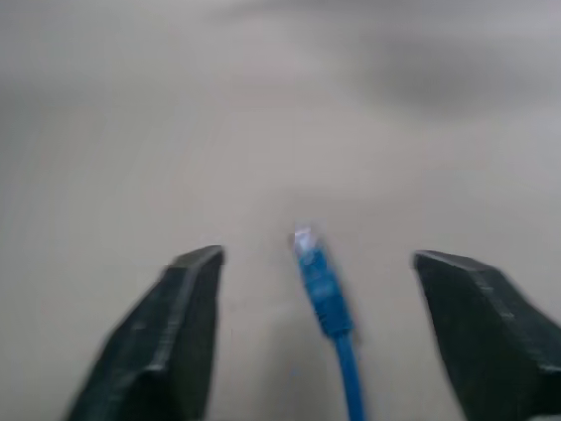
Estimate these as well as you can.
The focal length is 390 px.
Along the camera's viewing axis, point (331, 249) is 5 inches out.
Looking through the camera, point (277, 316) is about 5 inches away.
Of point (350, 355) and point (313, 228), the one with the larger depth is point (313, 228).
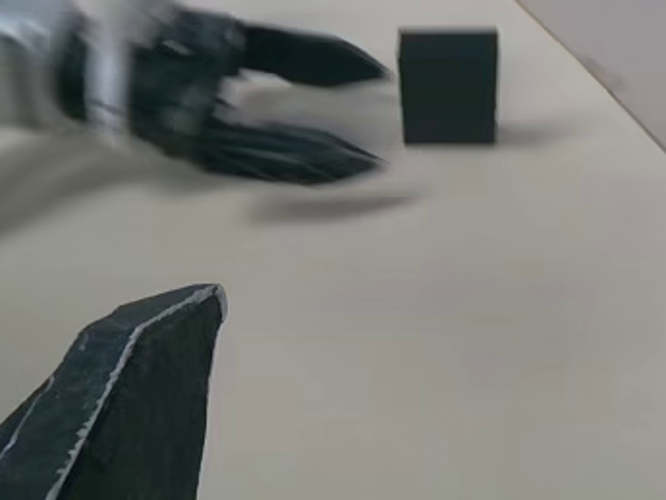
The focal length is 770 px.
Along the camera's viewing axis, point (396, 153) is 14 inches out.
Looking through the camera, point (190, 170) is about 14 inches away.
